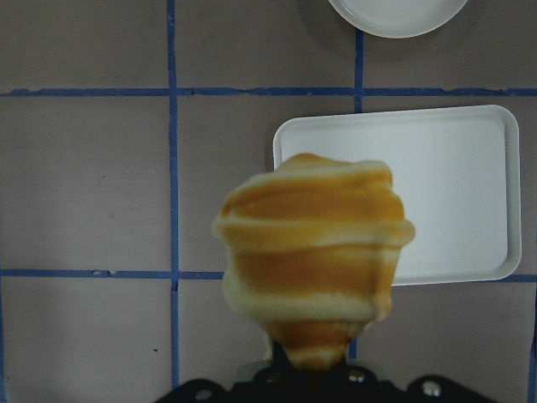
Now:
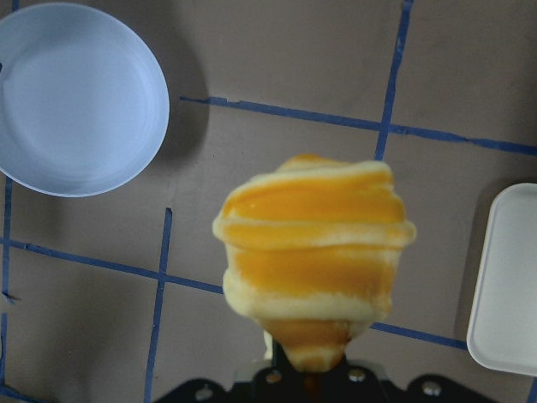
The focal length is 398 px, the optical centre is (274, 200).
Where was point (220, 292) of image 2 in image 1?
[55, 275]
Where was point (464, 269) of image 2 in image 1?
hidden
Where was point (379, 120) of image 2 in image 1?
[167, 86]
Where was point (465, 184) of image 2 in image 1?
[250, 130]
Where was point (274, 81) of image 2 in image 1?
[69, 66]
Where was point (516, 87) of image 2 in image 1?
[272, 40]
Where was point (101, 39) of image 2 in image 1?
out of view
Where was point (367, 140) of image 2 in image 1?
[161, 105]
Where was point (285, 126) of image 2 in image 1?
[86, 105]
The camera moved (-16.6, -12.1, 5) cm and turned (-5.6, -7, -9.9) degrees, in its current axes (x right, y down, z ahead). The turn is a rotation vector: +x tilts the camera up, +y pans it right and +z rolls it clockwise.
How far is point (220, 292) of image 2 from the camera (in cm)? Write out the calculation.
Same point in image 1: (55, 275)
Lens distortion: small
Without the rotation = (55, 275) rotated by (5.6, 7, 9.9) degrees = (110, 200)
Disparity in x = 110 − 220 = -110 px
Pixels from centre = 110 − 274 = -164 px
Depth = (focal length × move right − pixels from centre × move ahead) ÷ disparity = (398 × (-16.6) − (-164) × 5) ÷ (-110) = (-6606.8 − (-820)) ÷ (-110) = -5786.8 ÷ (-110) = 52.6 cm
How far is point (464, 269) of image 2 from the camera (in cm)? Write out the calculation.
Same point in image 1: hidden, so can't triangulate
Depth by eye ≈ 46.7 cm
